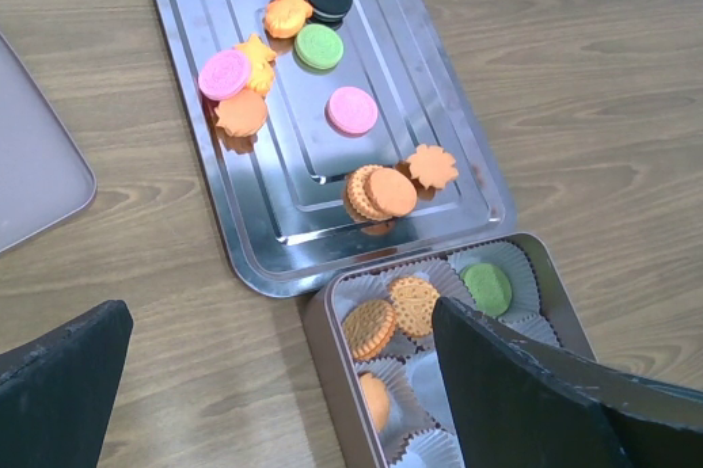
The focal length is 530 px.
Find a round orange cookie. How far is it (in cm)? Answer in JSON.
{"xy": [414, 296], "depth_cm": 40.7}
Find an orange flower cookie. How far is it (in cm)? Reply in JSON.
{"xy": [288, 14], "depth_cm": 46.5}
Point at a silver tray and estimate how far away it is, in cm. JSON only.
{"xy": [291, 238], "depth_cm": 41.3}
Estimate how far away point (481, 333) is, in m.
0.12
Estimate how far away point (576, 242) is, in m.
0.49
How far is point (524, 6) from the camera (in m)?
0.58
